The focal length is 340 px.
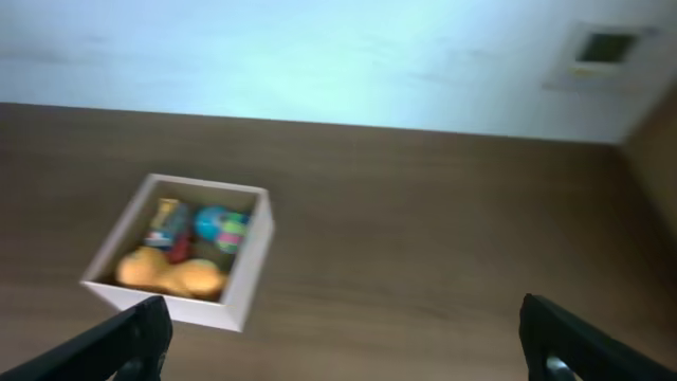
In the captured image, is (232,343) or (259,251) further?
(259,251)

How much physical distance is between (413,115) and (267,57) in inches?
12.99

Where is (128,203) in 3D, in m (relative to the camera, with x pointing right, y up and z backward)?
(-0.383, -0.027, -0.631)

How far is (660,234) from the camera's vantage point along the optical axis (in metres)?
0.610

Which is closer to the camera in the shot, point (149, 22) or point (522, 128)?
point (149, 22)

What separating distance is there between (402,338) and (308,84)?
51.1 cm

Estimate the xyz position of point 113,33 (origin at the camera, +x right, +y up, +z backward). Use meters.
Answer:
(-0.434, 0.305, -0.665)

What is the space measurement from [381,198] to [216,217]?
11.69 inches

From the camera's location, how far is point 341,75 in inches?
27.35

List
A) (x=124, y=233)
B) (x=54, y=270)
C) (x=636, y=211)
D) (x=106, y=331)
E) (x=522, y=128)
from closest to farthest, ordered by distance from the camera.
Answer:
(x=106, y=331) → (x=124, y=233) → (x=54, y=270) → (x=636, y=211) → (x=522, y=128)

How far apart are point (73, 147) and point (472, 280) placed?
82.8 cm

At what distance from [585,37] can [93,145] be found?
0.980 m

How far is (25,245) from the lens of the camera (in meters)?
0.574

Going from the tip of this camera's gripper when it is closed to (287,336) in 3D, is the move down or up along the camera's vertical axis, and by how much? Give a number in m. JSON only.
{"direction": "down", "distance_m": 0.176}

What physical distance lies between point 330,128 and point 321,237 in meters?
0.283

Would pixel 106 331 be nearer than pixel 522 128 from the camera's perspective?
Yes

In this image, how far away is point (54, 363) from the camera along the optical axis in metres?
0.062

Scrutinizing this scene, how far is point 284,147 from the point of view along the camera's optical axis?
0.730 m

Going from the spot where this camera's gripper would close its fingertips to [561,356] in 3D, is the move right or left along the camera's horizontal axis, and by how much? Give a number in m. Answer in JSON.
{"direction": "right", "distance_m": 0.050}

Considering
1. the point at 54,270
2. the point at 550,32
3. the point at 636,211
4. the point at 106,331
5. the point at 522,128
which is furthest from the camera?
the point at 522,128

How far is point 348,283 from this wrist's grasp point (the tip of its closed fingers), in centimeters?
46.3

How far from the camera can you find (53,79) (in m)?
0.759

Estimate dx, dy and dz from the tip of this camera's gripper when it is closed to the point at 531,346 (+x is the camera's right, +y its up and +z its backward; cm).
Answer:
(5.0, -0.5, 0.8)

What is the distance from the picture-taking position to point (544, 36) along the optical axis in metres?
0.604

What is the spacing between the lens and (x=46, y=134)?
0.742 metres

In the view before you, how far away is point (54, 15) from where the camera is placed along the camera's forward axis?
25.58 inches

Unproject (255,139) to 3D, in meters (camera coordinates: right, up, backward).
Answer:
(-0.173, 0.109, -0.745)
